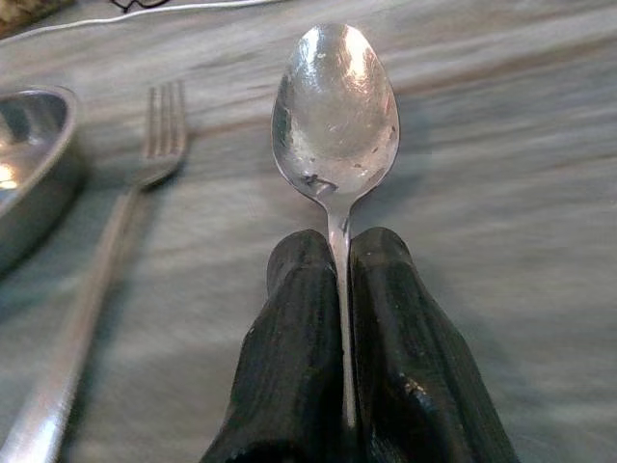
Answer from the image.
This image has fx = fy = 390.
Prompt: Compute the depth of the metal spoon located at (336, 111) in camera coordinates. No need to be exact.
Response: around 12 cm

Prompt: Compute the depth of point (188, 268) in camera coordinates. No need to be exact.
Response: around 12 cm

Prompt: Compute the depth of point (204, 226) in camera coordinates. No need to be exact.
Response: around 13 cm

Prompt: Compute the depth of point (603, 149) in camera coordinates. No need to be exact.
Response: around 11 cm

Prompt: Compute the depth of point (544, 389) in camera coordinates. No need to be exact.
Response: around 7 cm

